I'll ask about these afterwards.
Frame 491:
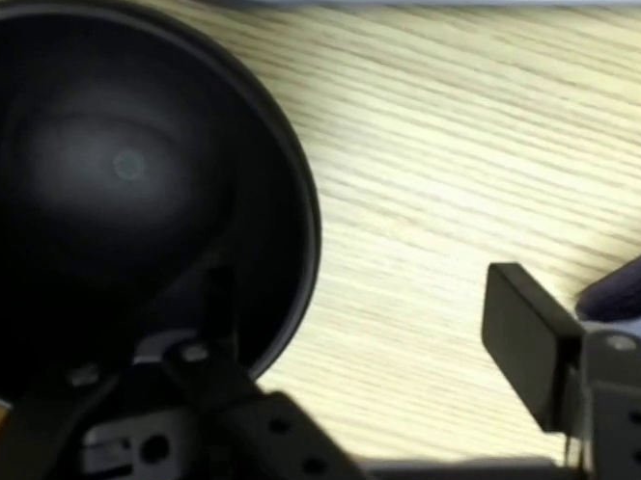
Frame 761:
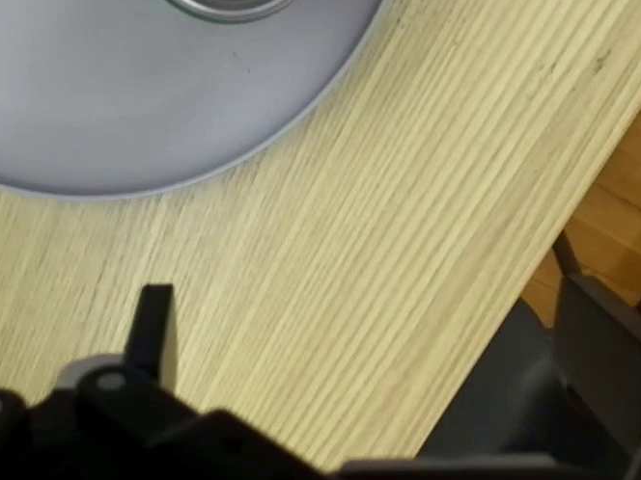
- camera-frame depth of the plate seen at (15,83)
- 28.5 cm.
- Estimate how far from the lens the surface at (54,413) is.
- 10.8 cm.
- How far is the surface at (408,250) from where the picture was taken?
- 34.4 cm.
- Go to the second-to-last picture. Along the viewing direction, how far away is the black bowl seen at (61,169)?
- 21.2 cm.
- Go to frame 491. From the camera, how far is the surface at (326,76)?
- 21.8 cm.
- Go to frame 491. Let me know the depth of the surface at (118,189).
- 21.8 cm.
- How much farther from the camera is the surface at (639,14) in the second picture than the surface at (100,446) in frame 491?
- 20.8 cm.
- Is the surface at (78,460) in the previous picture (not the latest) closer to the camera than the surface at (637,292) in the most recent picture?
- Yes.
